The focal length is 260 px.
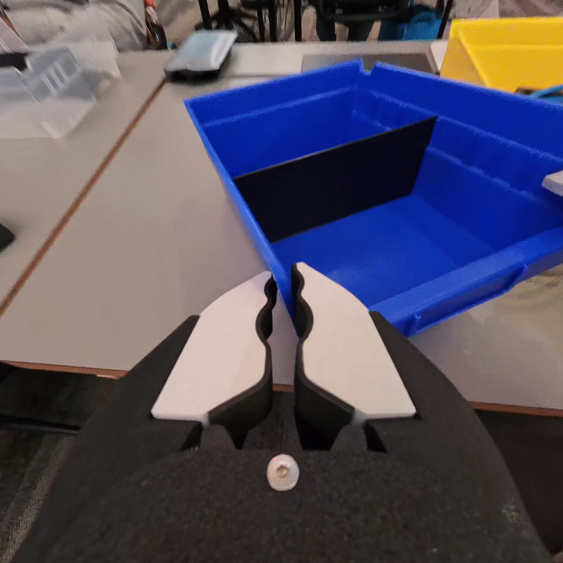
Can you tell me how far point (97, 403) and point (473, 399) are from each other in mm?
1069

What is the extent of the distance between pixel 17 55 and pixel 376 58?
681mm

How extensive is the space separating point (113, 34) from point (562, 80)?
3.302 feet

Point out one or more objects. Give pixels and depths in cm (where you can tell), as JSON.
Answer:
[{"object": "clear plastic box", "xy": [41, 78]}, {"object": "grey pouch", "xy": [199, 54], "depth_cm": 55.0}, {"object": "empty blue bin", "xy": [448, 91], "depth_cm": 22.7}, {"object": "black divider", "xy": [329, 186], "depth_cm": 24.2}]

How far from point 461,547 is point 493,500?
0.01 m

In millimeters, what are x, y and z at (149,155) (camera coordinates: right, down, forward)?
(-204, -193, 419)

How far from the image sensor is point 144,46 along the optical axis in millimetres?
826

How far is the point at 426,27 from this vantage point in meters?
1.81

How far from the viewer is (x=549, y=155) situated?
17.5cm

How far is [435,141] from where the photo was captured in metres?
0.25

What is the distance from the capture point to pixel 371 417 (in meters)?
0.06

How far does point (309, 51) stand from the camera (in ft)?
1.97

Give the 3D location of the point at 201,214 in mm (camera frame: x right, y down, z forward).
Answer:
(-102, -84, 340)

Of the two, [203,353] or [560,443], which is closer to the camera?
[203,353]

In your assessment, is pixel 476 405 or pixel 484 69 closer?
pixel 476 405

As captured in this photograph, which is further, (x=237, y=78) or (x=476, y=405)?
(x=237, y=78)

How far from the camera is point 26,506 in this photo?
0.73 meters

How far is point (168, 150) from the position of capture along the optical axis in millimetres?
423
